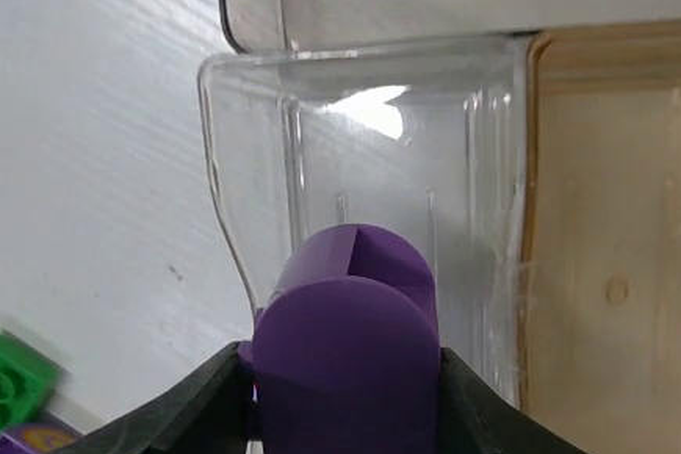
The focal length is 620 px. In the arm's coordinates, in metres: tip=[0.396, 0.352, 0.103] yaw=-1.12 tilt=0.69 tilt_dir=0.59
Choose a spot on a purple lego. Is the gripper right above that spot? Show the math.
Purple lego: pixel (345, 348)
Spot straight below the gripper: (340, 359)
Error right in the picture: about 0.005 m
Error up in the picture: about 0.010 m
Picture right, in the arm's axes = (cos(yaw), sin(yaw)) = (cos(-1.12), sin(-1.12)) = (0.436, -0.900)
Picture up, in the arm's axes = (-sin(yaw), cos(yaw)) = (0.900, 0.436)
Move = error right * picture right + error up * picture up = 0.005 * (0.436, -0.900) + 0.010 * (0.900, 0.436) = (0.011, 0.000) m
Target = tip + move = (0.396, 0.352) + (0.011, 0.000) = (0.407, 0.352) m
Length of the move = sqrt(0.011^2 + 0.000^2) = 0.011 m
Lined up (within 0.02 m)? 0.011 < 0.02, so yes
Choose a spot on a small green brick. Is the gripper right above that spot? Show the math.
Small green brick: pixel (8, 379)
Spot straight below the gripper: (340, 359)
Error right in the picture: about -0.144 m
Error up in the picture: about -0.037 m
Picture right, in the arm's axes = (cos(yaw), sin(yaw)) = (cos(-1.12), sin(-1.12)) = (0.436, -0.900)
Picture up, in the arm's axes = (-sin(yaw), cos(yaw)) = (0.900, 0.436)
Move = error right * picture right + error up * picture up = -0.144 * (0.436, -0.900) + (-0.037) * (0.900, 0.436) = (-0.096, 0.113) m
Target = tip + move = (0.396, 0.352) + (-0.096, 0.113) = (0.300, 0.465) m
Length of the move = sqrt((-0.096)^2 + 0.113^2) = 0.148 m
Lined up (within 0.02 m)? 0.148 >= 0.02, so no
